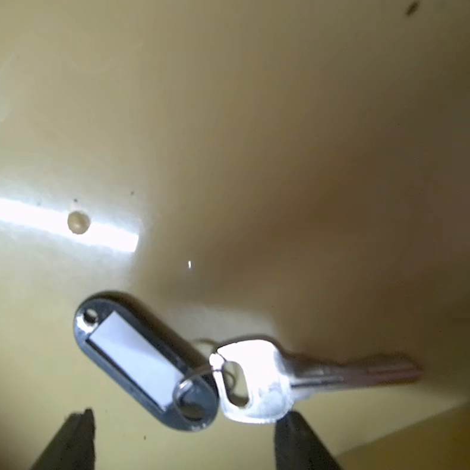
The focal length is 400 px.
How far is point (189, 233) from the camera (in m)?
0.101
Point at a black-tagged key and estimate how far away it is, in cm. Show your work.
Position in the image: (124, 338)
Endpoints: (83, 302), (214, 418)
Size in pixels = √((214 - 83)² + (418 - 302)²) = 175 px
Real size ≈ 5.0 cm
Distance = focal length · real size / size in pixels = 400 · 5.0 / 175 = 11.4 cm
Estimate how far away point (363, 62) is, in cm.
8.1
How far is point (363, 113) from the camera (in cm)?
8.5
